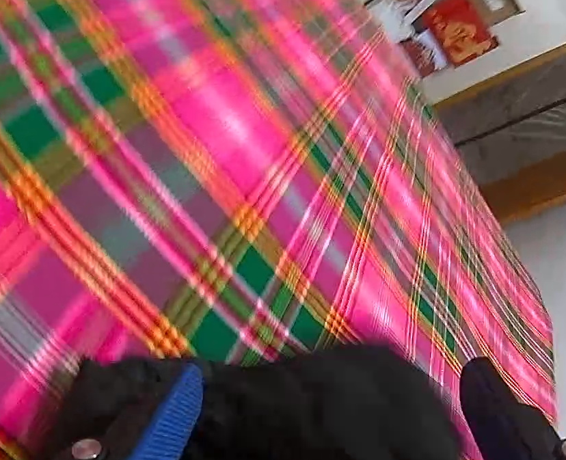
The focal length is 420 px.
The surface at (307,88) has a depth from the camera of 56.1 centimetres.
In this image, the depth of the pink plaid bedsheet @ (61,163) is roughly 25.4 centimetres.
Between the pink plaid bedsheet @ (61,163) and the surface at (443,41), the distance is 244.3 centimetres.
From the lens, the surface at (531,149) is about 271.3 centimetres away.
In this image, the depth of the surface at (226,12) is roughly 47.7 centimetres.
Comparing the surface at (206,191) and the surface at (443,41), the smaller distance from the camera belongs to the surface at (206,191).
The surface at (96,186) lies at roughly 27.0 centimetres from the camera.
